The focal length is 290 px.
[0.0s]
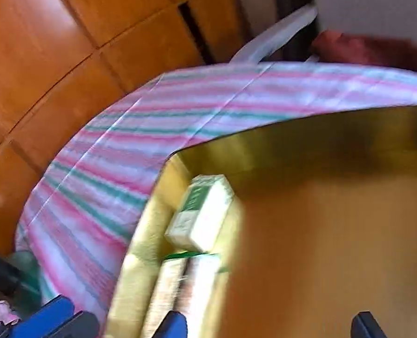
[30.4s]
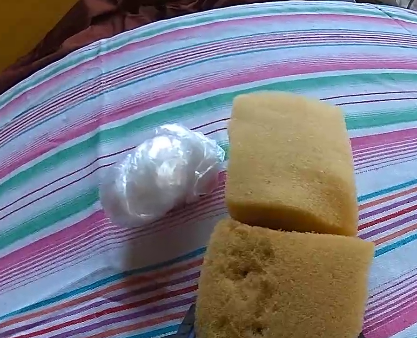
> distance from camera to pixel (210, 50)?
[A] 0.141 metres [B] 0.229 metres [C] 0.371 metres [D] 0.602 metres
[B] 0.229 metres
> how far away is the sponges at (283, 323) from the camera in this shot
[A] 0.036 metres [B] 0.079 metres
[B] 0.079 metres
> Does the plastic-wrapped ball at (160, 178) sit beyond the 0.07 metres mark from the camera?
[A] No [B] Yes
[B] Yes
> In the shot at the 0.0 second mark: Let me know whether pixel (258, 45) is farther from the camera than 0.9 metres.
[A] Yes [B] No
[B] No
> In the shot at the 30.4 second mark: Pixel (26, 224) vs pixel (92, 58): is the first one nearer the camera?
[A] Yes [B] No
[A] Yes
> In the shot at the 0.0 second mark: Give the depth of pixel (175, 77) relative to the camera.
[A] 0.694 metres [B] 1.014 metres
[A] 0.694 metres
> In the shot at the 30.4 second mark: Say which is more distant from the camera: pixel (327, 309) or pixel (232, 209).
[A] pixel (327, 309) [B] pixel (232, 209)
[B] pixel (232, 209)
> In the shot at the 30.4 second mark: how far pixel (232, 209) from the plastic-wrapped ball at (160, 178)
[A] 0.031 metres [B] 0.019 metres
[A] 0.031 metres
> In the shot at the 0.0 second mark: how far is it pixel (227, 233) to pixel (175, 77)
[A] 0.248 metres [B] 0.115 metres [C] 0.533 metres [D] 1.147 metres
[C] 0.533 metres
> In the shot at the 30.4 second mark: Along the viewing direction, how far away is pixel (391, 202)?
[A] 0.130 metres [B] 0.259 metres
[A] 0.130 metres
